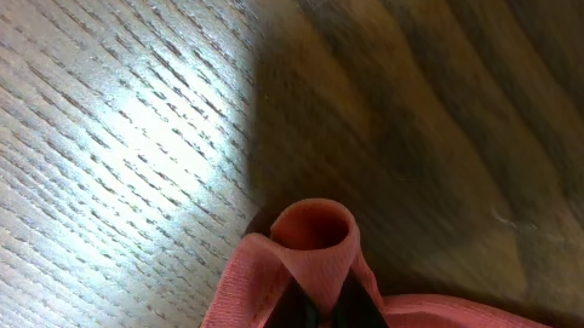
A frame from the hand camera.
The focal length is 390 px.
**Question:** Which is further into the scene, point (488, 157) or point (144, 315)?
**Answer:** point (144, 315)

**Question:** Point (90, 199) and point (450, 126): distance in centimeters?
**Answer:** 8.3

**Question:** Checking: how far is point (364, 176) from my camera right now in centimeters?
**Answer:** 8.9

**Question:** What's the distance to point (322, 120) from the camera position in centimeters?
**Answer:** 8.4

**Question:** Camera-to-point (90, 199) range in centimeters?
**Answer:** 9.5

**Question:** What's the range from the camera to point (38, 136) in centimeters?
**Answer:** 8.9

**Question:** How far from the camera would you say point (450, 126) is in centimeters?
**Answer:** 8.2

